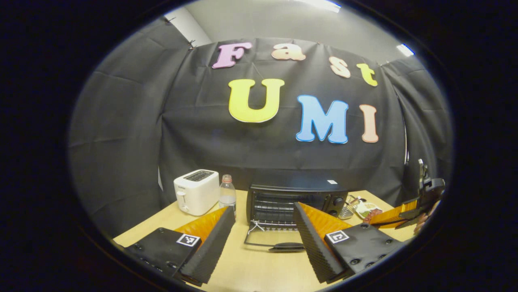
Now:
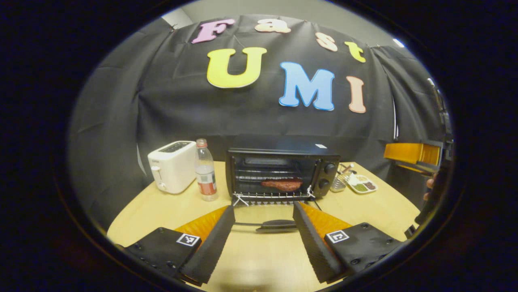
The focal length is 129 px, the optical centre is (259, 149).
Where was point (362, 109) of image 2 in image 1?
[375, 139]
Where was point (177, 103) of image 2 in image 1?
[200, 132]
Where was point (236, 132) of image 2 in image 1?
[256, 164]
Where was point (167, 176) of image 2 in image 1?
[191, 200]
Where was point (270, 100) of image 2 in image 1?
[288, 135]
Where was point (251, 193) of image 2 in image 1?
[267, 221]
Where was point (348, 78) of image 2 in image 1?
[361, 106]
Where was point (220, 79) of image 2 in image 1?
[241, 113]
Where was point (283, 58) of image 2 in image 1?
[300, 90]
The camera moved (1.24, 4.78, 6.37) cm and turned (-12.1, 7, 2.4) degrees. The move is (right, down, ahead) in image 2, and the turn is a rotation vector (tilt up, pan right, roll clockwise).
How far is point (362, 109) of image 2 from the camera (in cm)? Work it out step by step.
In image 1: (375, 139)
Lens distortion: too large to triangulate
Depth by eye ≈ 69.6 cm
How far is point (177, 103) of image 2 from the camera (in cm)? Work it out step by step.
In image 1: (200, 132)
Lens distortion: too large to triangulate
Depth by eye ≈ 61.6 cm
